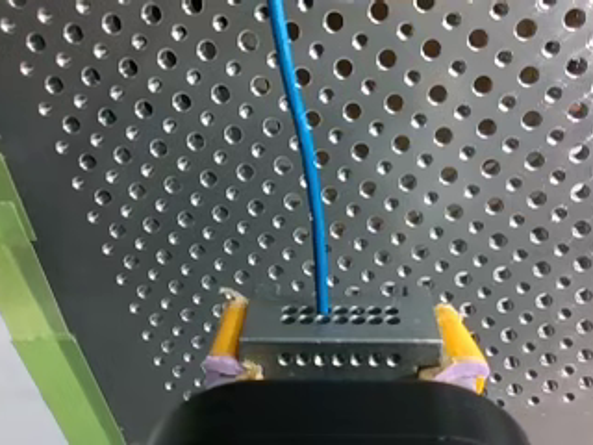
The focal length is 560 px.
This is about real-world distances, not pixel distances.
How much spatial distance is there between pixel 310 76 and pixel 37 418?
1.001 ft

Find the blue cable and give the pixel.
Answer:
(306, 156)

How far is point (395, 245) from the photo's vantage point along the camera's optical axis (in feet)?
0.96

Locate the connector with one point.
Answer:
(338,351)

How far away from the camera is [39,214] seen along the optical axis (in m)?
0.32

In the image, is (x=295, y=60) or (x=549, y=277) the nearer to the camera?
(x=295, y=60)

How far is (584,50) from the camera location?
0.24 meters

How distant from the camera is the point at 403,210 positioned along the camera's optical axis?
0.28 m

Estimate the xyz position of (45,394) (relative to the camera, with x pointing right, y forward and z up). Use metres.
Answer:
(-0.166, 0.381, -0.114)

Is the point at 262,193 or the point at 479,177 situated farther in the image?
the point at 262,193

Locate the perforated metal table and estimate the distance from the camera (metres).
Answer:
(540, 186), 0.265 metres

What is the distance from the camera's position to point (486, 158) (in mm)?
264

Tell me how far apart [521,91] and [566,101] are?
0.02 m

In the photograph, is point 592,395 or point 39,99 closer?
point 39,99

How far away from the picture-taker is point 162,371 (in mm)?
356

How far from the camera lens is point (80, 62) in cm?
27.7

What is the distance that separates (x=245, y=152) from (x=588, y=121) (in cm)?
16.2

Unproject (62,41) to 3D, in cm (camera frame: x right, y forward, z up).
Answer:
(-10.9, 27.3, 8.5)

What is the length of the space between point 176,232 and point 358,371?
0.21 metres

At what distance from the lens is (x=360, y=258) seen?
298mm
